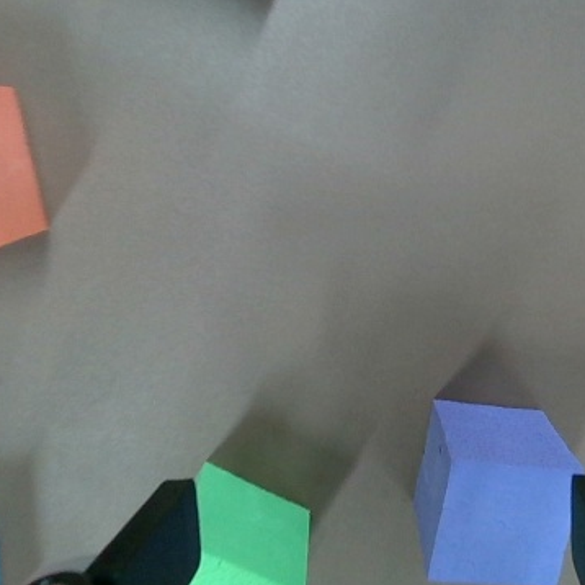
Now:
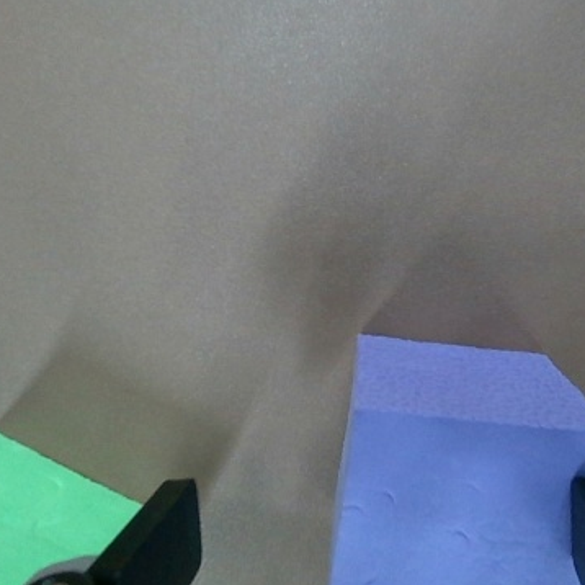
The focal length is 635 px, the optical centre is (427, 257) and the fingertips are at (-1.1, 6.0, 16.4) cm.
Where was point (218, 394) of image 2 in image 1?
[346, 435]
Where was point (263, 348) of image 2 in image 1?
[374, 406]
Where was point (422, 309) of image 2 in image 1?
[470, 383]
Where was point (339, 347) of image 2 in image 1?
[420, 405]
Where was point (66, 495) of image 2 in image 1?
[258, 501]
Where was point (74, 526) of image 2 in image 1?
[270, 520]
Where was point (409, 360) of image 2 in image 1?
[467, 420]
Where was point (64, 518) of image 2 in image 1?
[263, 516]
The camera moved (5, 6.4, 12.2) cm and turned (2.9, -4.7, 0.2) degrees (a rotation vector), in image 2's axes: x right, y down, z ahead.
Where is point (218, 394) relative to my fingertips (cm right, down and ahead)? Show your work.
In image 1: (346, 435)
Lens distortion: small
Corrected for the turn = (346, 435) rotated by (-2.9, 4.7, -0.2) degrees = (398, 469)
Disparity in x = 398 - 218 = 180 px
Pixels from centre = 398 - 427 = -29 px
Depth = (focal length * move right - pixels from centre * move ahead) / disparity = (635 * 5 - (-29) * 12.2) / 180 = (3175 - (-353.8)) / 180 = 3528.8 / 180 = 19.6 cm
Right of the camera = (x - centre x) * depth / focal length = (218 - 427) * 19.6 / 635 = -6.5 cm
Down from the camera = (y - centre y) * depth / focal length = (394 - 257) * 19.6 / 635 = 4.2 cm
From the fingertips = (right, down, depth) - fingertips = (-6.5, 4.2, 19.6) - (-1.1, 6.0, 16.4) = (-5.4, -1.8, 3.2) cm
Is that point where the fingertips would close? no
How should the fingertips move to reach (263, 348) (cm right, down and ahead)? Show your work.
In image 1: (374, 406)
Lens distortion: small
Corrected for the turn = (374, 406) rotated by (-2.9, 4.7, -0.2) degrees = (426, 440)
Disparity in x = 426 - 263 = 163 px
Pixels from centre = 426 - 427 = -1 px
Depth = (focal length * move right - pixels from centre * move ahead) / disparity = (635 * 5 - (-1) * 12.2) / 163 = (3175 - (-12.2)) / 163 = 3187.2 / 163 = 19.6 cm
Right of the camera = (x - centre x) * depth / focal length = (263 - 427) * 19.6 / 635 = -5.1 cm
Down from the camera = (y - centre y) * depth / focal length = (348 - 257) * 19.6 / 635 = 2.8 cm
From the fingertips = (right, down, depth) - fingertips = (-5.1, 2.8, 19.6) - (-1.1, 6.0, 16.4) = (-4.0, -3.2, 3.2) cm
Is that point where the fingertips would close? no
